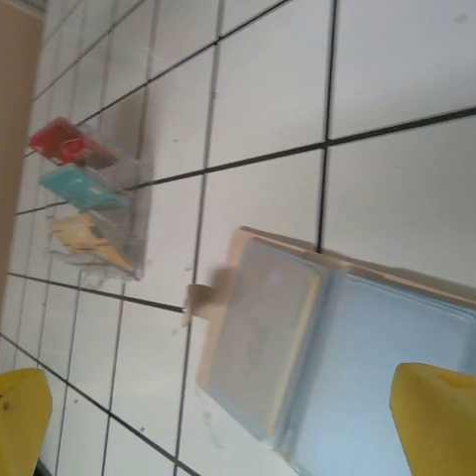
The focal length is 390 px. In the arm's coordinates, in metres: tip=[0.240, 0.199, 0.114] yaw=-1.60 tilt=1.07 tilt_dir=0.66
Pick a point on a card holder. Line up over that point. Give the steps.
Card holder: pixel (360, 337)
Spot straight below the gripper: (411, 370)
Error right in the image: about -0.016 m
Error up in the image: about 0.014 m
Image right, in the arm's axes = (cos(yaw), sin(yaw)) = (cos(-1.60), sin(-1.60)) = (-0.029, -1.000)
Image up, in the arm's axes = (-sin(yaw), cos(yaw)) = (1.000, -0.029)
Move = error right * image right + error up * image up = -0.016 * (-0.029, -1.000) + 0.014 * (1.000, -0.029) = (0.014, 0.016) m
Goal = tip + move = (0.240, 0.199) + (0.014, 0.016) = (0.254, 0.215) m
Length of the move = sqrt(0.014^2 + 0.016^2) = 0.021 m
Lined up before the move (within 0.02 m)? 0.021 >= 0.02, so no
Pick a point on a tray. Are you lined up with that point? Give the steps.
Tray: pixel (99, 220)
Spot straight below the gripper: (411, 370)
Error right in the image: about -0.200 m
Error up in the image: about 0.109 m
Image right, in the arm's axes = (cos(yaw), sin(yaw)) = (cos(-1.60), sin(-1.60)) = (-0.029, -1.000)
Image up, in the arm's axes = (-sin(yaw), cos(yaw)) = (1.000, -0.029)
Move = error right * image right + error up * image up = -0.200 * (-0.029, -1.000) + 0.109 * (1.000, -0.029) = (0.115, 0.197) m
Goal = tip + move = (0.240, 0.199) + (0.115, 0.197) = (0.355, 0.396) m
Length of the move = sqrt(0.115^2 + 0.197^2) = 0.228 m
Lined up (within 0.02 m)? 0.228 >= 0.02, so no
